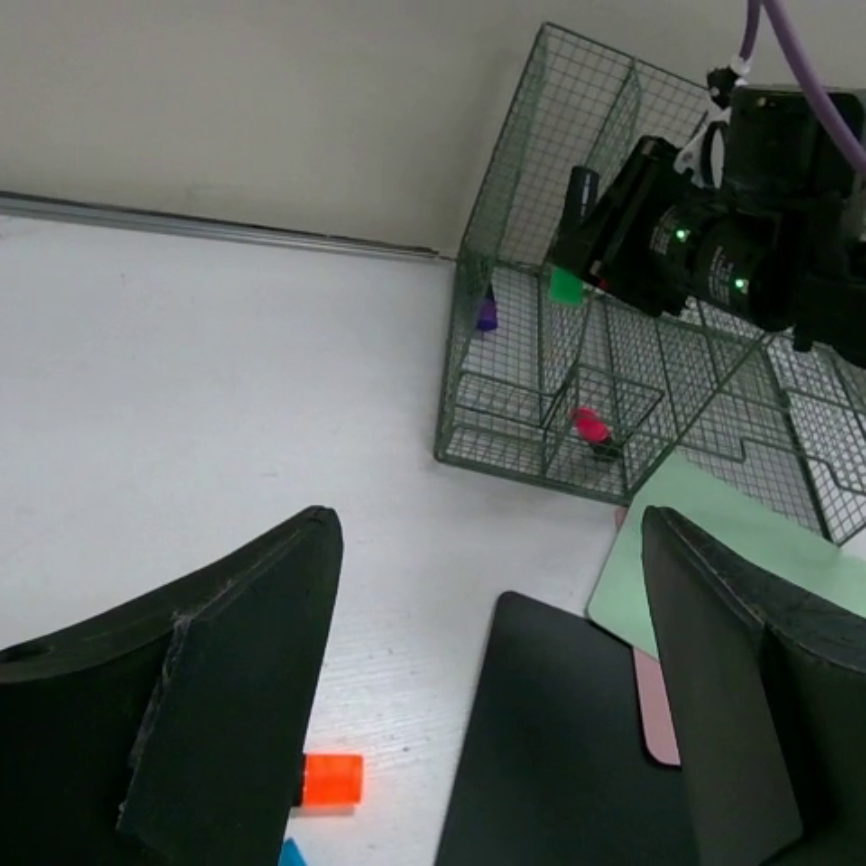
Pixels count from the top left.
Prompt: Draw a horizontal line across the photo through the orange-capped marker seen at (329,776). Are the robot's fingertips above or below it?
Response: above

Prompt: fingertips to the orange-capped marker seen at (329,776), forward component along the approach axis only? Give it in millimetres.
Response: approx. 19 mm

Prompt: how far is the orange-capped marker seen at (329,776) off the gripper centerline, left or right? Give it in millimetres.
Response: left by 98 mm

